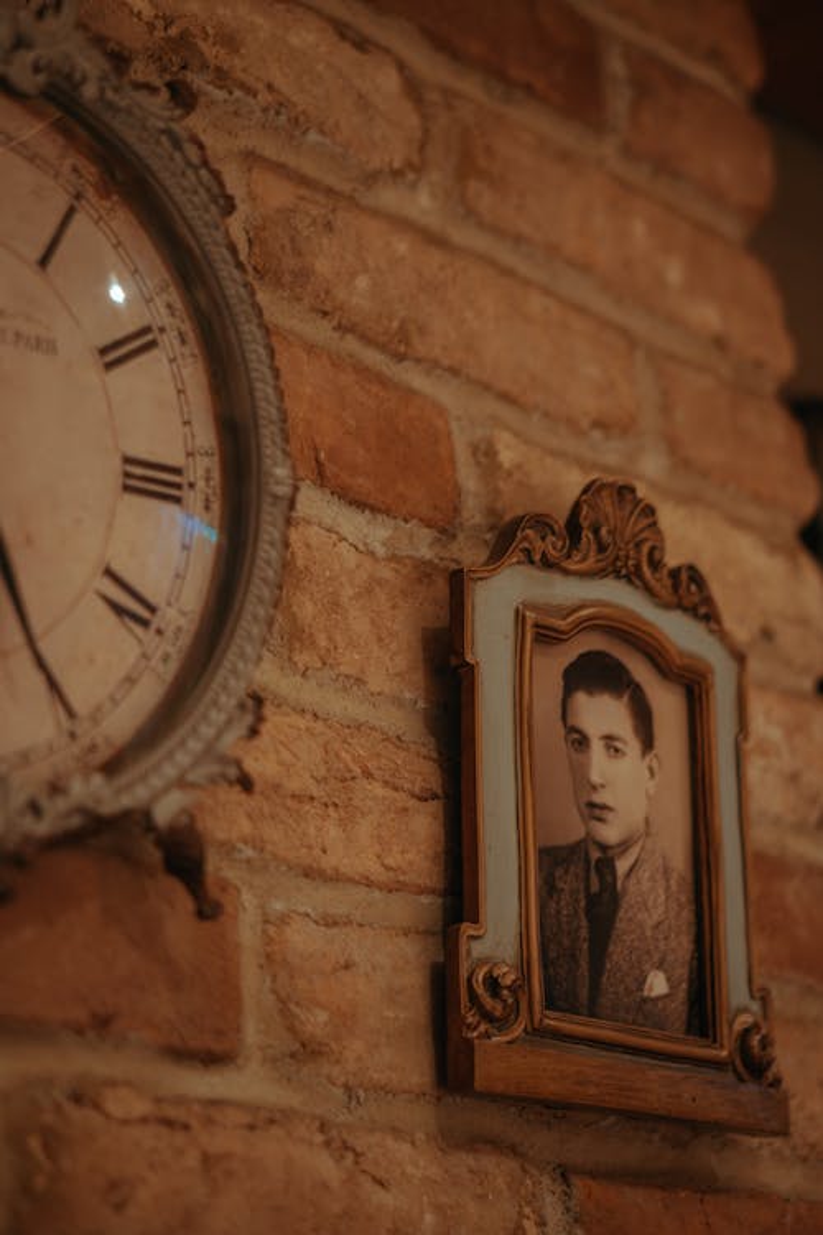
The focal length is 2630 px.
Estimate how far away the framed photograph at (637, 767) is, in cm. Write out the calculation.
Endpoints: (616, 482), (616, 1113)
Actual size ≈ 25.4 cm
Size in the image = 1113 - 482 = 631 px
Depth = focal length × actual size / size in the image = 2630 × 25.4 / 631 = 105.9 cm
